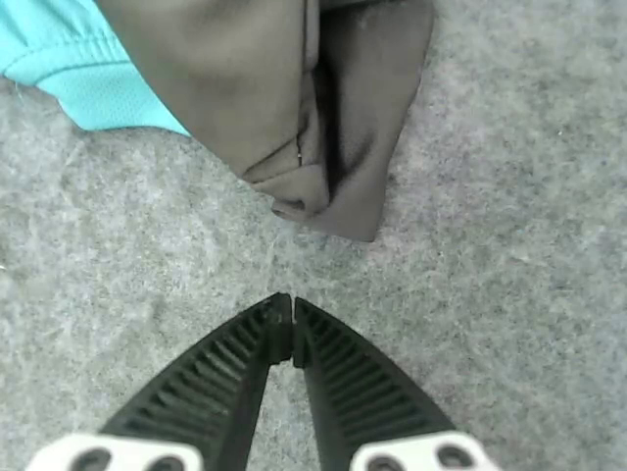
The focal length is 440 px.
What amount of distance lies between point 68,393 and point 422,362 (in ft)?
0.361

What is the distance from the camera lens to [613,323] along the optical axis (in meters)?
0.134

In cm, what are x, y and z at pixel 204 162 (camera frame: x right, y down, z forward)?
(-3.9, -2.4, 14.4)

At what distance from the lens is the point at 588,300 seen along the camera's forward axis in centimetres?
13.5

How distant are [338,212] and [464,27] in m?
0.075

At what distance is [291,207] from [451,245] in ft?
0.169

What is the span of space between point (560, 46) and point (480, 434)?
0.125 meters

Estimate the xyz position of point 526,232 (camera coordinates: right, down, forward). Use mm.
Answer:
(63, -1, 138)

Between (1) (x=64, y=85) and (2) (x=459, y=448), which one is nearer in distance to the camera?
(2) (x=459, y=448)

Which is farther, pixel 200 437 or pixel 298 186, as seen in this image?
pixel 298 186

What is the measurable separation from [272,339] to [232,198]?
51 mm

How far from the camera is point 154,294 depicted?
14.0 centimetres

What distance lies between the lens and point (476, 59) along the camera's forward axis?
0.473 feet

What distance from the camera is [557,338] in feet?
0.441

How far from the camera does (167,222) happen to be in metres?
0.142

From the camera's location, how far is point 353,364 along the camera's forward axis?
3.88 inches

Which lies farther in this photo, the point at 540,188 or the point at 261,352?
the point at 540,188

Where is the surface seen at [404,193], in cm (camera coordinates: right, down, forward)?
(2.6, -1.3, 14.0)

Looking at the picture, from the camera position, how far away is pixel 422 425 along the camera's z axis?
81 mm

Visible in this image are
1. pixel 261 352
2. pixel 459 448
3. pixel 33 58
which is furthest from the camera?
pixel 33 58

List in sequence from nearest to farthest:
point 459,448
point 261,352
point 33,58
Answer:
point 459,448
point 261,352
point 33,58

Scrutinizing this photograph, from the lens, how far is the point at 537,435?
132 mm

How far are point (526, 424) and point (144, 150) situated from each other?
5.75 inches
